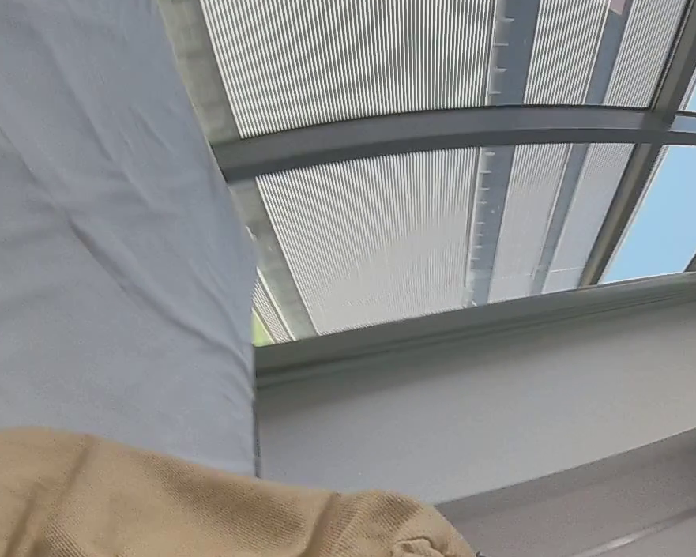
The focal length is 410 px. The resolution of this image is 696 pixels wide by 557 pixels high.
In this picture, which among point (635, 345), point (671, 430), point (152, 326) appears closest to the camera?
point (152, 326)

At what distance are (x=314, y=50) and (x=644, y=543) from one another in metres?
3.024

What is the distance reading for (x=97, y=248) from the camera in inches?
24.65

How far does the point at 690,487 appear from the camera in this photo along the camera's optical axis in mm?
1860

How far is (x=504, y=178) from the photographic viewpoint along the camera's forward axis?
1498 millimetres

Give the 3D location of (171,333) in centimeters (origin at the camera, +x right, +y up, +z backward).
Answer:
(-35.5, -10.0, -81.4)

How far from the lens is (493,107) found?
136.9 centimetres

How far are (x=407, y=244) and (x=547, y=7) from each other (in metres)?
1.017

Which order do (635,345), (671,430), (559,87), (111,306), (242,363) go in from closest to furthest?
(111,306) → (242,363) → (559,87) → (671,430) → (635,345)

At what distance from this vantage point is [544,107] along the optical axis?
53.67 inches

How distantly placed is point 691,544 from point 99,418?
3.095m

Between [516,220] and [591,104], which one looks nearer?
[591,104]

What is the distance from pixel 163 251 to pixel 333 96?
77.4cm

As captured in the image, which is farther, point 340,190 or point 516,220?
point 516,220

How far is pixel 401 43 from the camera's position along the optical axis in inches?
46.94

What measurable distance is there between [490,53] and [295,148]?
27.35 inches

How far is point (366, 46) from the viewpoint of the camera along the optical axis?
1.196 m

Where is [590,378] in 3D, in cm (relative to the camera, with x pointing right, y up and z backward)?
(124.3, -49.5, -181.5)

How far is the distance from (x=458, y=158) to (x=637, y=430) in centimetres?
158.8

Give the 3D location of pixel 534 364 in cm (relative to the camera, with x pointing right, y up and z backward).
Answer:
(94.8, -43.0, -191.3)

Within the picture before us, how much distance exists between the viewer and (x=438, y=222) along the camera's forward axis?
5.371ft

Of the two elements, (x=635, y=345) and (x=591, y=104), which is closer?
(x=591, y=104)

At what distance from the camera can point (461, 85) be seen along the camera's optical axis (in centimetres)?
130.6
